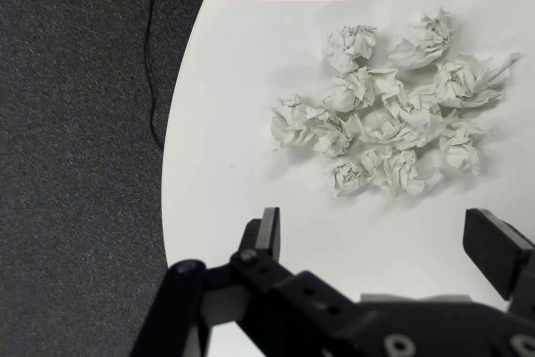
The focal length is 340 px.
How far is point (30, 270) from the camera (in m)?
1.52
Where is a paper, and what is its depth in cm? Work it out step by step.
Location: (349, 43)
Edges: (327, 59), (375, 36)
Size in pixels = sqrt((375 - 327)^2 + (59 - 36)^2) = 53 px
Physical size ≈ 4.6 cm
Depth = focal length * physical size / size in pixels = 340 * 4.6 / 53 = 29.5 cm
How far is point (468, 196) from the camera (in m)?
0.36
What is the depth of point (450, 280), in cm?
40.4
